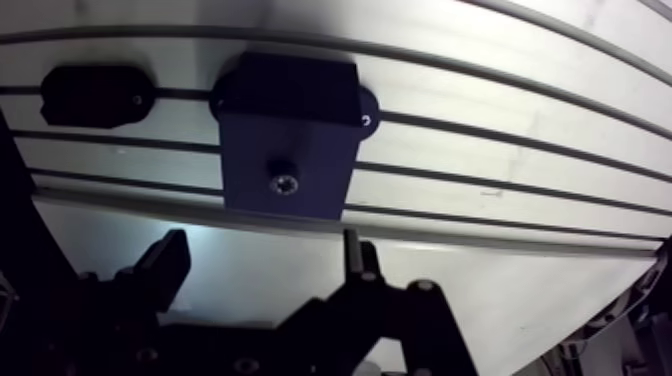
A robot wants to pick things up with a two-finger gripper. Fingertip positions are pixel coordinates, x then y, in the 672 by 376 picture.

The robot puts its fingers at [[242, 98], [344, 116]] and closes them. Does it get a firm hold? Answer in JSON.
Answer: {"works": false, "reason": "too_narrow"}

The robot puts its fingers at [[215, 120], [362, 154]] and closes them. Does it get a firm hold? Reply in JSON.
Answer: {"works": true}

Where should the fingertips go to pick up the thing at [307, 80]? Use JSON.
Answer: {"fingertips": [[216, 139], [363, 156]]}

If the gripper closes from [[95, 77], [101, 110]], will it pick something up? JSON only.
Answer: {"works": false, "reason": "too_narrow"}

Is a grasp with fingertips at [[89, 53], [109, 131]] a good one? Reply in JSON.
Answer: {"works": true}

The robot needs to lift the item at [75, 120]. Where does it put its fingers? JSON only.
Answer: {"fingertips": [[86, 47], [108, 135]]}

